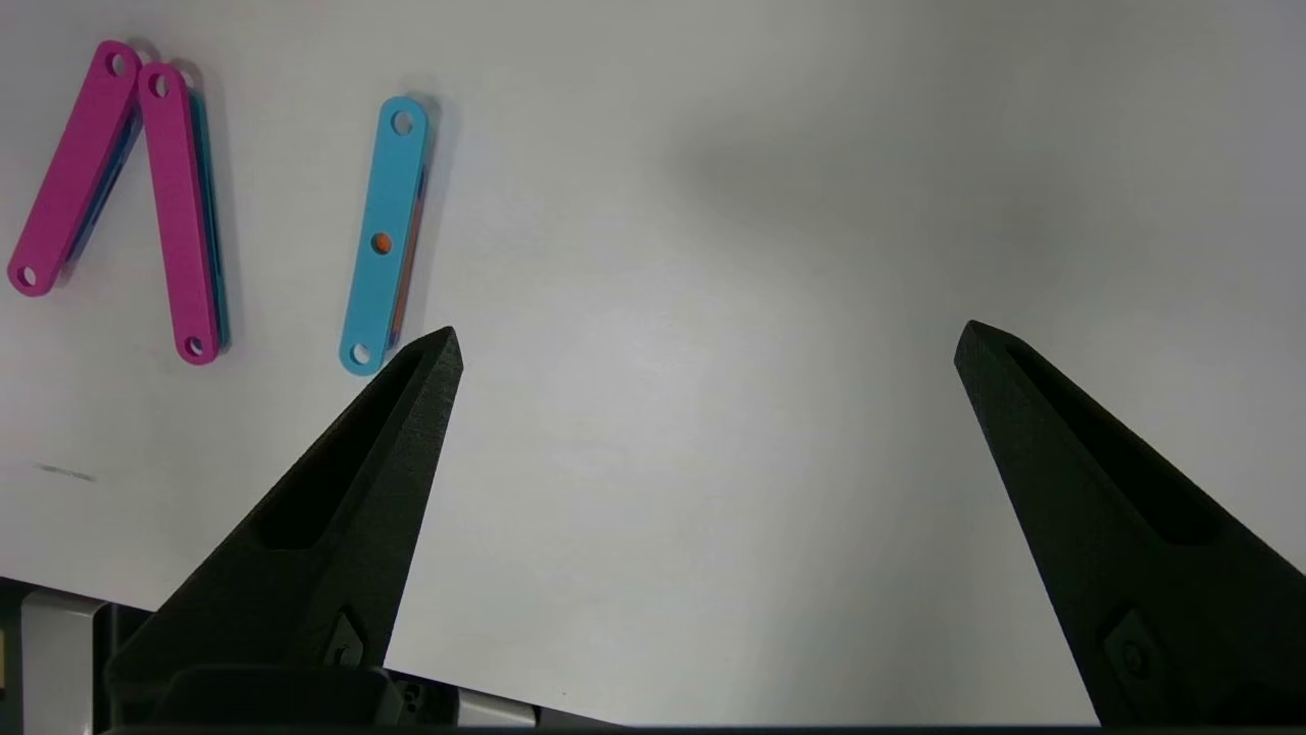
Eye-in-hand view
To pick up the glossy pink strip at pixel 106,98, how wide is it across? Measure in m. Format: JSON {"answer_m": 0.023}
What depth does the camera see the glossy pink strip at pixel 106,98 at? Measure in m. Format: JSON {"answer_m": 0.279}
